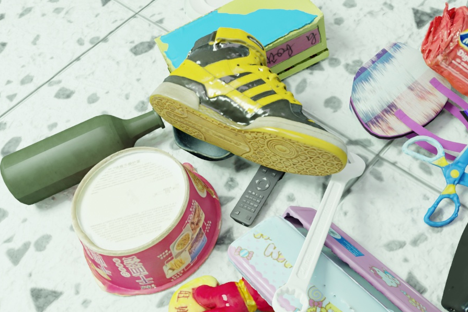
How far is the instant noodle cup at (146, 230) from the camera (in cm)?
56.5
